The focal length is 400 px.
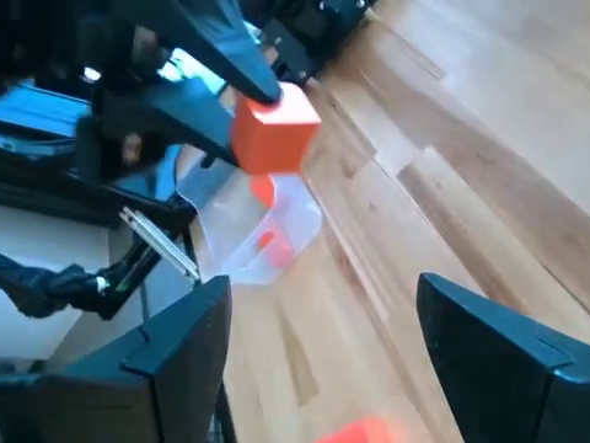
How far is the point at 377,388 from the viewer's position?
34.9 cm

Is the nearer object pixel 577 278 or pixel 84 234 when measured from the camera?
pixel 577 278

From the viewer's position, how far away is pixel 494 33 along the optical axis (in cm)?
36.8

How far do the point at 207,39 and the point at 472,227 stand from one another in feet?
0.854

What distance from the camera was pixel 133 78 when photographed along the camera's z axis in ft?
0.687

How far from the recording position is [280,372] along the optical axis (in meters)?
0.431

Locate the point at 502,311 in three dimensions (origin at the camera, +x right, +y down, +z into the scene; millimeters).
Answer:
(42, 18, 81)

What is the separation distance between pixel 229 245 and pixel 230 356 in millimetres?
150

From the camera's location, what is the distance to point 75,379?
4.2 centimetres

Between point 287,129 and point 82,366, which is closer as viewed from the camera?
point 82,366

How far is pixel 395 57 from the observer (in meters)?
0.447

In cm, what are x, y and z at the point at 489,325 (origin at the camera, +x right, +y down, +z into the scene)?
(3.6, 1.9, 7.4)

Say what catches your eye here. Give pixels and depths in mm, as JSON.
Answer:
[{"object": "cube", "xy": [273, 131], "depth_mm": 173}]

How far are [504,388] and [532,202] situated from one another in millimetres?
279

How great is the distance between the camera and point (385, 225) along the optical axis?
393 mm

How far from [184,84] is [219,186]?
0.352 m

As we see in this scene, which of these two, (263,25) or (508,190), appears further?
(263,25)

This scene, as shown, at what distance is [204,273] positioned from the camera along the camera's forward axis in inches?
23.30
